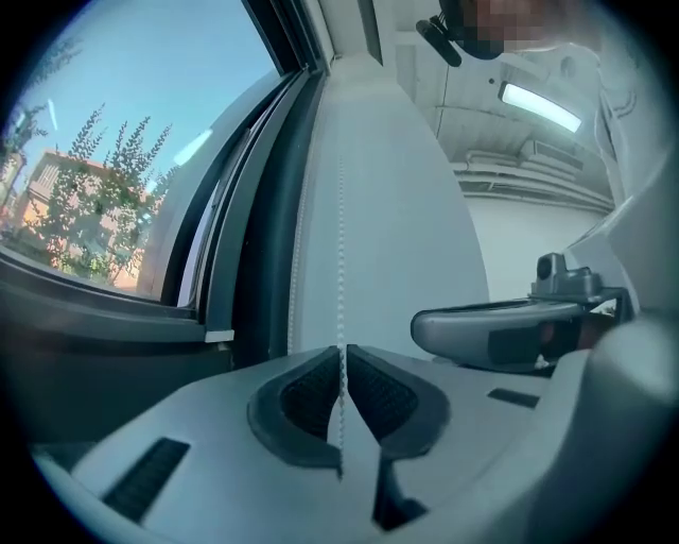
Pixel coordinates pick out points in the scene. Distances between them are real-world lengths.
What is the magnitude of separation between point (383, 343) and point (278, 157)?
0.967ft

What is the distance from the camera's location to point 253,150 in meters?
0.163

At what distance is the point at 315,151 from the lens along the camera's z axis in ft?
0.834

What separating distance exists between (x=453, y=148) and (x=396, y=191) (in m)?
2.077

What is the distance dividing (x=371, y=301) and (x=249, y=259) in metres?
0.146

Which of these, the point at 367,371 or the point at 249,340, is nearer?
the point at 367,371

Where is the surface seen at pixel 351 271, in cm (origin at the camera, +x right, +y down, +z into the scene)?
(1.2, 0.1, 17.9)

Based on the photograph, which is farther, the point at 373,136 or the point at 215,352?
the point at 373,136

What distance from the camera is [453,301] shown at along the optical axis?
5.88 inches

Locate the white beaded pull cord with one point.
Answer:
(342, 245)

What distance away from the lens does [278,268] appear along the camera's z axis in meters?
0.169

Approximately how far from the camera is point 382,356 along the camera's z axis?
0.087 m

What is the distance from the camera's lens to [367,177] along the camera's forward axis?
0.684 feet

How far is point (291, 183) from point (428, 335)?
23.3 cm

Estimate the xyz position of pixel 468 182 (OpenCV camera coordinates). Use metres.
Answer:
(1.445, -1.003, 1.394)

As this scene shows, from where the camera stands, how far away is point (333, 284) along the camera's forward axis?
180 millimetres

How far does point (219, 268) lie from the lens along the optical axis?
0.421 ft

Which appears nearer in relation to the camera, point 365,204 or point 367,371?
point 367,371
